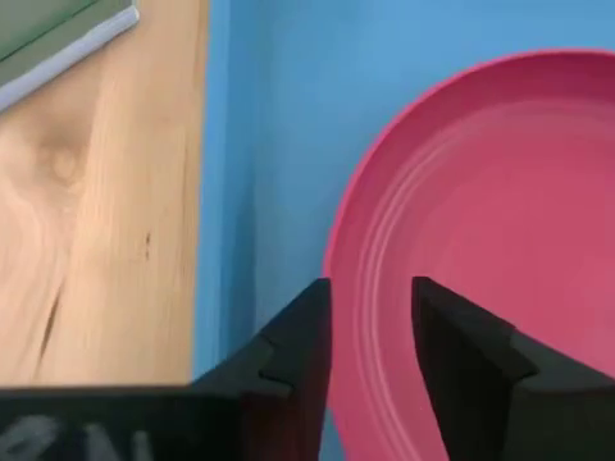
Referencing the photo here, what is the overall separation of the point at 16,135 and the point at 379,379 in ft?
0.69

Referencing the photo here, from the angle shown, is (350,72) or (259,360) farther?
(350,72)

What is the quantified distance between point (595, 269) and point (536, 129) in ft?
0.23

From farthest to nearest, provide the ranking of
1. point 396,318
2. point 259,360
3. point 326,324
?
point 396,318 → point 326,324 → point 259,360

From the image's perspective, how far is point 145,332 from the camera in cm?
18.7

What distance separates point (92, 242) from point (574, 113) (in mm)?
231

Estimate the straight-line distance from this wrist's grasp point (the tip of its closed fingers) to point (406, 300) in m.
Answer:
0.07

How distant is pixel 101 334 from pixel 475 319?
166 millimetres

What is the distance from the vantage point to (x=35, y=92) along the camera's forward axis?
0.733 feet

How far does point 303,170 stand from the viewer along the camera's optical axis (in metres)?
0.21

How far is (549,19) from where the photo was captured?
211mm

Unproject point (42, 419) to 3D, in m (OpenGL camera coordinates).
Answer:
(-0.021, -0.015, -0.034)

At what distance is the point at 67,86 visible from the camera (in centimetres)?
22.5

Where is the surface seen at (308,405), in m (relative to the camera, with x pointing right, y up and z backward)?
(0.000, -0.029, -0.068)

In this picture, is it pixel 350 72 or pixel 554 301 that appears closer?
pixel 554 301

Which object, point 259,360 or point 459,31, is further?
point 459,31

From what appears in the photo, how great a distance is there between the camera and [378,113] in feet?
0.68

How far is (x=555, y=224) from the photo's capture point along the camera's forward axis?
0.18 m

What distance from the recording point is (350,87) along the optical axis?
0.21 meters

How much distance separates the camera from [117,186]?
20.8cm

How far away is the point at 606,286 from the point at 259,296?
15.4cm

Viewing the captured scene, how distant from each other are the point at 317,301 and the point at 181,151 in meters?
0.15

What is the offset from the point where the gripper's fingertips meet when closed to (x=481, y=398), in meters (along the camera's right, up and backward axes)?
(0.010, -0.009, 0.041)

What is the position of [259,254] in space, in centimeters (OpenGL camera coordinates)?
(-2.1, -1.1, -19.2)

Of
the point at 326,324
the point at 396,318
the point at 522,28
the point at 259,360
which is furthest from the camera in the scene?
the point at 522,28

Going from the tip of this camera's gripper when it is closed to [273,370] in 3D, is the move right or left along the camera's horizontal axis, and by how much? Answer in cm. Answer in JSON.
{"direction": "left", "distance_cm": 2.4}

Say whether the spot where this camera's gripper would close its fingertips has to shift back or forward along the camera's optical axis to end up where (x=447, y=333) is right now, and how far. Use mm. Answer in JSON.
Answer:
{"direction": "back", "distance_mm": 29}
